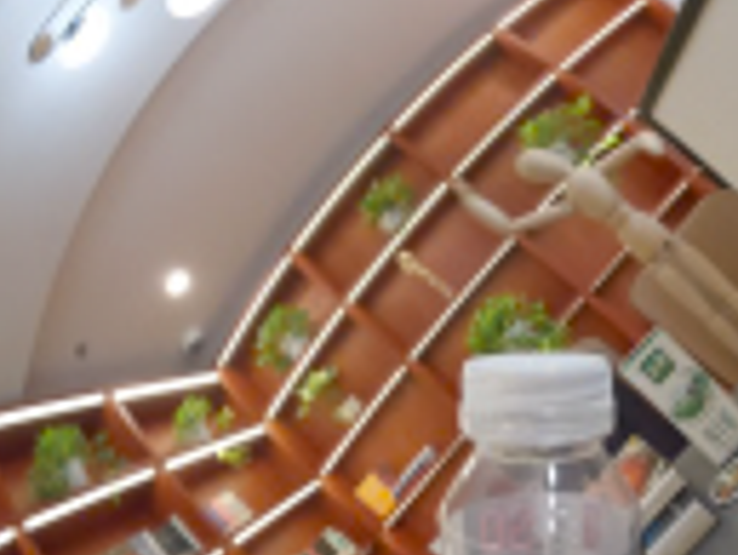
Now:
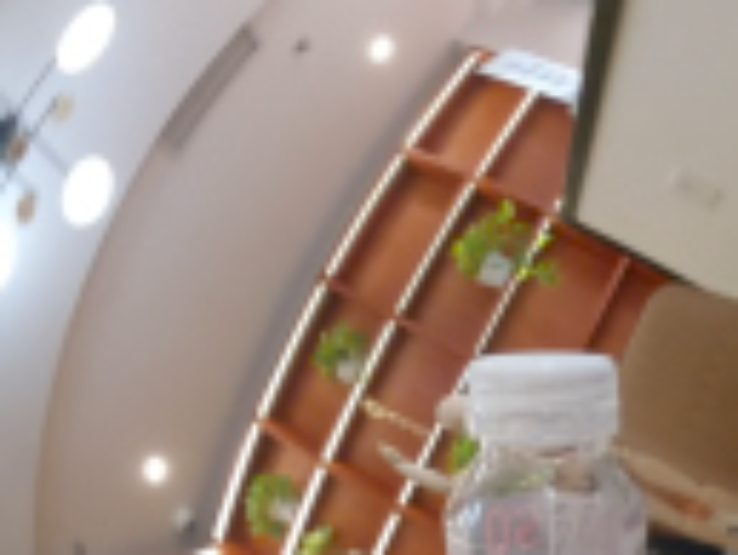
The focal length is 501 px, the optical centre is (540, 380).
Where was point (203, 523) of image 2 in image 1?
[210, 346]
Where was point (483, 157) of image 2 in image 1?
[571, 53]
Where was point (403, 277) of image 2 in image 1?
[466, 145]
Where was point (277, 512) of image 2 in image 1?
[287, 346]
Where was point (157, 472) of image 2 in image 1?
[178, 286]
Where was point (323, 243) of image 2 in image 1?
[394, 99]
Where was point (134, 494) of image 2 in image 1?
[149, 305]
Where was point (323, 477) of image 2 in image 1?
[340, 319]
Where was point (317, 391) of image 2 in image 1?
[355, 236]
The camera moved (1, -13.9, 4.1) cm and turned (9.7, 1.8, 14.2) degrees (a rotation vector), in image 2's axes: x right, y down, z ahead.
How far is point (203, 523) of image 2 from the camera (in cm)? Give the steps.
In image 1: (210, 346)
Lens distortion: too large to triangulate
Estimated depth: about 241.2 cm
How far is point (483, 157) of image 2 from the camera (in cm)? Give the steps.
In image 1: (571, 53)
Lens distortion: too large to triangulate
Estimated depth: about 257.4 cm
